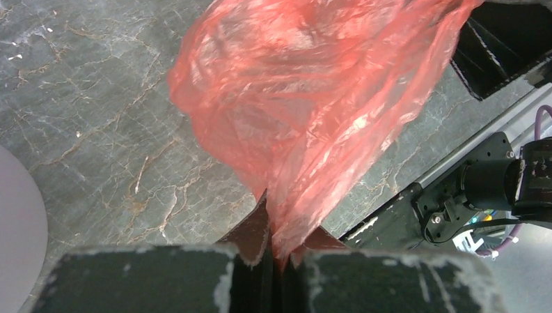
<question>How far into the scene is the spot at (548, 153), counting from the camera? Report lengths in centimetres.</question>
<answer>28.8 cm or so.</answer>
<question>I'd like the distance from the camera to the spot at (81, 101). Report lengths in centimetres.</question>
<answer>I'd say 25.5 cm.</answer>
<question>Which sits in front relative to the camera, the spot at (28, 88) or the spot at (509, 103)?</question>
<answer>That's the spot at (28, 88).</answer>
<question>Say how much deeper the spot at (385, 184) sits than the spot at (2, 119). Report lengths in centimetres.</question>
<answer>12.0 cm.</answer>
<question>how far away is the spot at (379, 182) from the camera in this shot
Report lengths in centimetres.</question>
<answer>That's 35.2 cm.</answer>
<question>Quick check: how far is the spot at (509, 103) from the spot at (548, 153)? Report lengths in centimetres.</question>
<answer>Around 20.0 cm.</answer>
